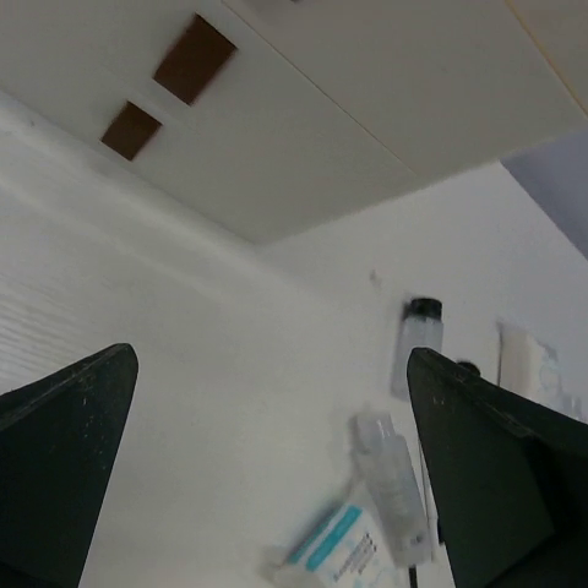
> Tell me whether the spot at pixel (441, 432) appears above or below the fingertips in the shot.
In the shot, the spot at pixel (441, 432) is below the fingertips.
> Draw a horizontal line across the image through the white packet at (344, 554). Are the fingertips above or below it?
The fingertips appear above the white packet at (344, 554) in the image.
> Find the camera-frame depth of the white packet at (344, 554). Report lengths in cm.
Maybe 31.7 cm.
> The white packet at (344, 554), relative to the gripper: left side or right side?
Confirmed: right.
